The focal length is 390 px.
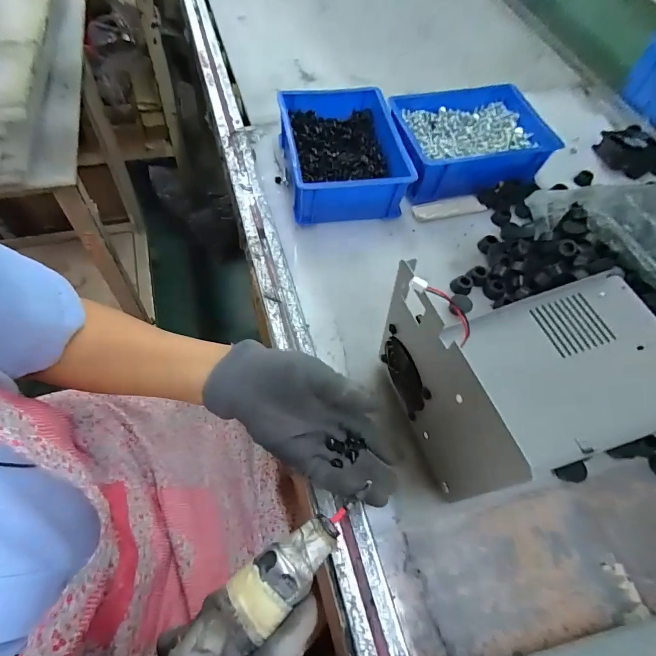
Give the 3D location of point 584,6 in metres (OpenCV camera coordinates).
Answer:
(0.639, -0.809, 1.127)

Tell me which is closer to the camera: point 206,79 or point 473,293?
point 473,293

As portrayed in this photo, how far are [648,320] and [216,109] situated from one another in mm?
636

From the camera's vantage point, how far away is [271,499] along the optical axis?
441 millimetres

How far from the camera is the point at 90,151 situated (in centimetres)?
117.8

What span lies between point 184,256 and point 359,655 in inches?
52.95

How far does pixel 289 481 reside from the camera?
0.444 m

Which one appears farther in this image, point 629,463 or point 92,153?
point 92,153

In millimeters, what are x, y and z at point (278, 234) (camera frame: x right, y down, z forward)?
(-68, -117, 500)

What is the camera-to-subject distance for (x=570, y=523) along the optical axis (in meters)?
0.355

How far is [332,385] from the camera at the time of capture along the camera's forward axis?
302 mm

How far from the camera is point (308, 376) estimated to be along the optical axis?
300mm

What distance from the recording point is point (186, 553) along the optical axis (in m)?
0.344

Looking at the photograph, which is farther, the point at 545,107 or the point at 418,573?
the point at 545,107

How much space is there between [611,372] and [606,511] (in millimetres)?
128

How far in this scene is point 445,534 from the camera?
0.339 m

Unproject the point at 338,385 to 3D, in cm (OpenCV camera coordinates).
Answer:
(0.6, 4.6, 30.4)

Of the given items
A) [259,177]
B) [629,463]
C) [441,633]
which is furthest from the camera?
[259,177]

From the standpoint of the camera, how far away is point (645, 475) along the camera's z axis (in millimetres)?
390

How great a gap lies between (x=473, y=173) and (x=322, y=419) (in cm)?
40.7

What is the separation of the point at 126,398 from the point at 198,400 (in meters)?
0.191

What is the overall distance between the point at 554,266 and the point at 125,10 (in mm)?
1507

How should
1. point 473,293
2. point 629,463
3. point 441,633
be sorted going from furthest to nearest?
point 473,293 > point 629,463 > point 441,633
